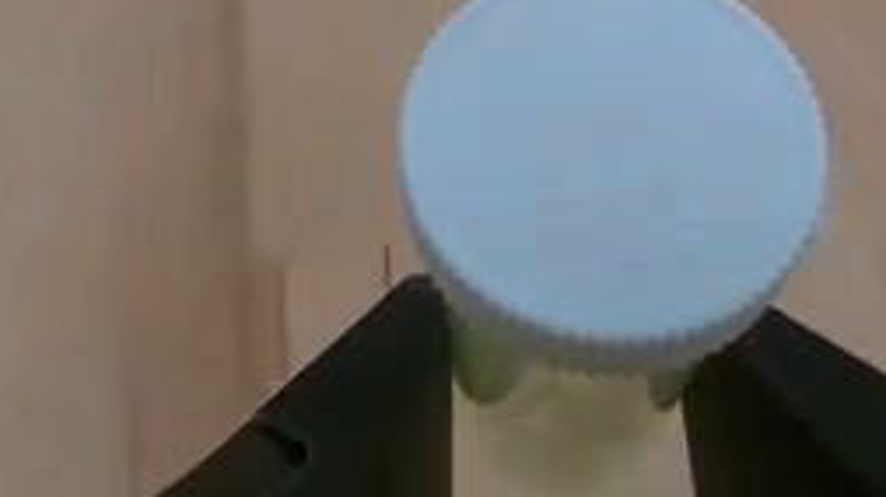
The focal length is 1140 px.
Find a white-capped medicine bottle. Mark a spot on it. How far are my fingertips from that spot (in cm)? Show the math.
Where the fingertips would meet: pixel (582, 321), depth ~ 10.9 cm
White-capped medicine bottle: pixel (618, 176), depth ~ 6.8 cm
Forward = object depth - fingertip depth = 6.8 - 10.9 = -4.1 cm
Right of the fingertips ~ -0.2 cm
Down from the fingertips ~ -1.6 cm
Distance = sqrt(forward**2 + right**2 + down**2) = sqrt((-4.1)**2 + (-0.2)**2 + (-1.6)**2) = 4.4 cm
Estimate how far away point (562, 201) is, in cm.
6.8
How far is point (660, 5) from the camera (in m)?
0.074
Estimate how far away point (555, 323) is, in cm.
6.4
